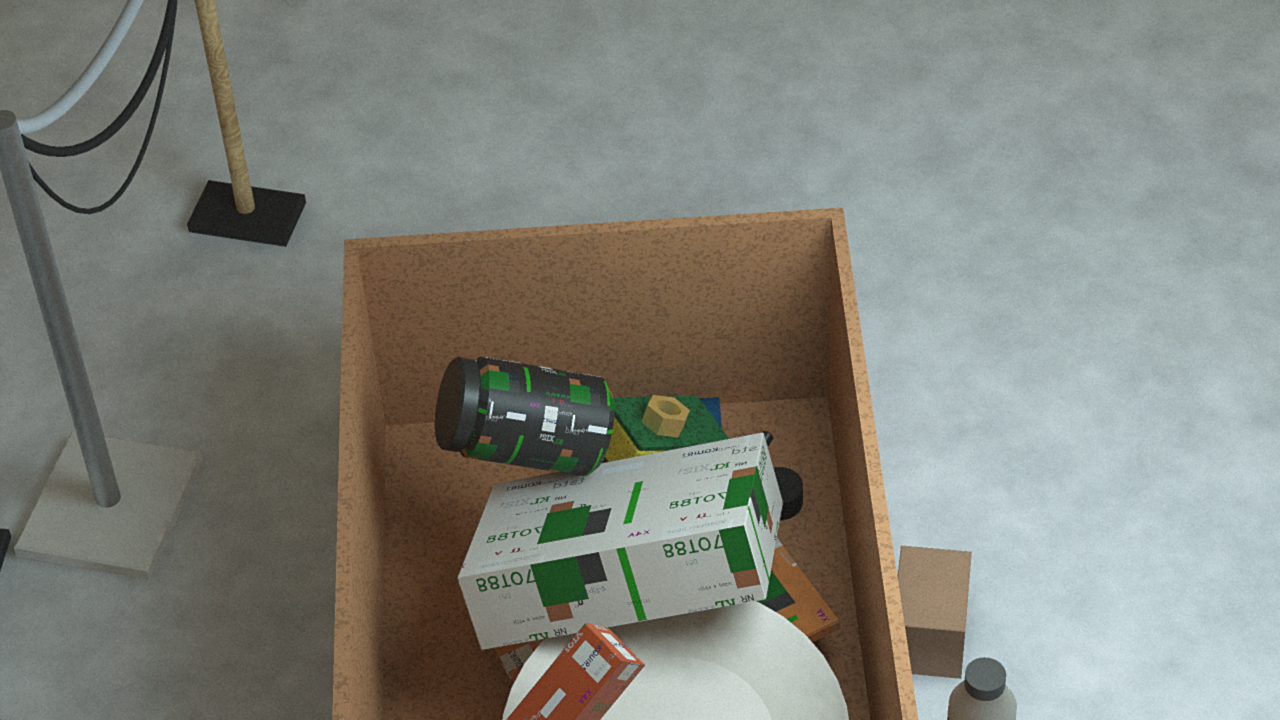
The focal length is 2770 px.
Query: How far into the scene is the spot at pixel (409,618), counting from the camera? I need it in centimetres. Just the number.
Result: 223
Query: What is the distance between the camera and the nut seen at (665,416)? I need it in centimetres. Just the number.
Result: 221
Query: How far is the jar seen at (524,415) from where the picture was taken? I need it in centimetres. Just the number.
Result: 209
